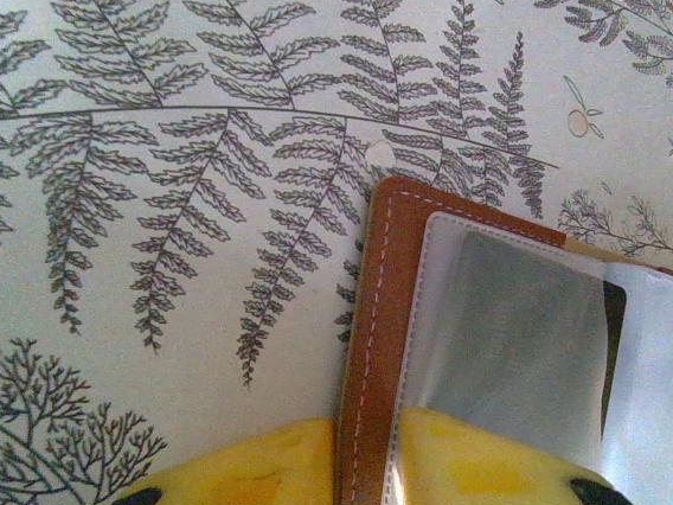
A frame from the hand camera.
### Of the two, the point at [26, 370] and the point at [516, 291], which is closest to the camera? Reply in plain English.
Of the point at [26, 370] and the point at [516, 291], the shallower in depth is the point at [26, 370].

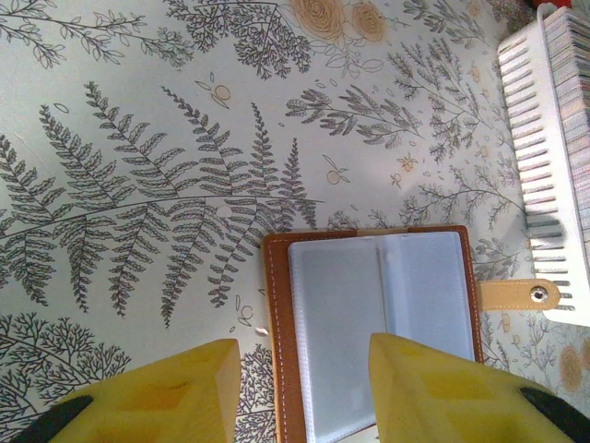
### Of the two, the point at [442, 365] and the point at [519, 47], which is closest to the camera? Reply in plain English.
Of the point at [442, 365] and the point at [519, 47], the shallower in depth is the point at [442, 365].

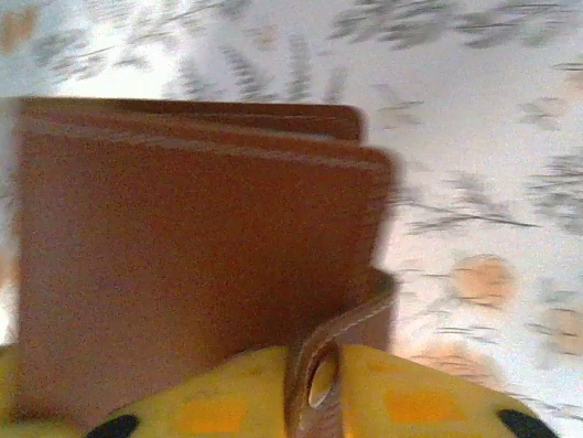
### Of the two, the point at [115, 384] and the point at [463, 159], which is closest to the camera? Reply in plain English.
Of the point at [115, 384] and the point at [463, 159], the shallower in depth is the point at [115, 384].

